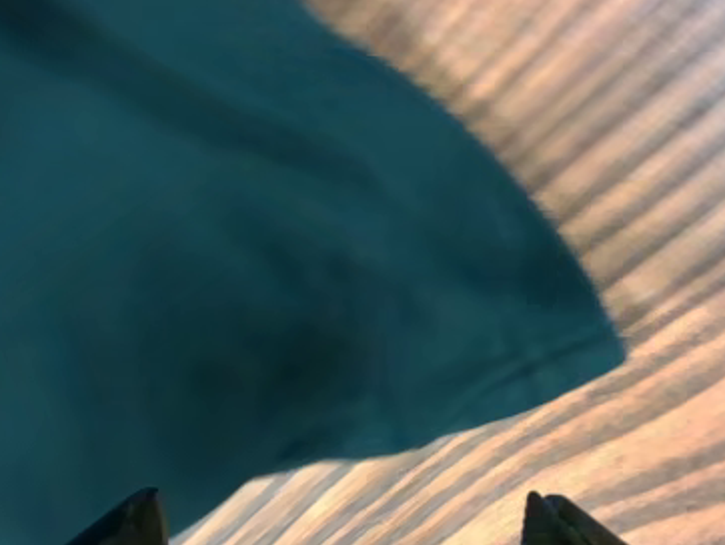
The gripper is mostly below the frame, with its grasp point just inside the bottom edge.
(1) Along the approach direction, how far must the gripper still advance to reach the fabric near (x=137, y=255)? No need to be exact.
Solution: Roughly 0.07 m ahead of the tips.
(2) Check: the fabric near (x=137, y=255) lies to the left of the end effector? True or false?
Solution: True
